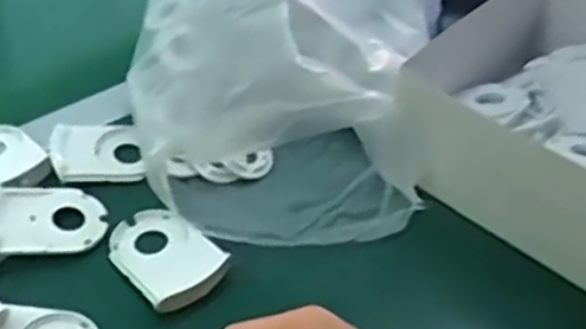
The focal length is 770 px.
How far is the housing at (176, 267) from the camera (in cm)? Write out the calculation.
Endpoints: (135, 213), (208, 293)
True size ≈ 7.1 cm
Size in the image = √((208 - 135)² + (293 - 213)²) = 108 px
Depth = focal length × true size / size in the image = 770 × 7.1 / 108 = 50.6 cm
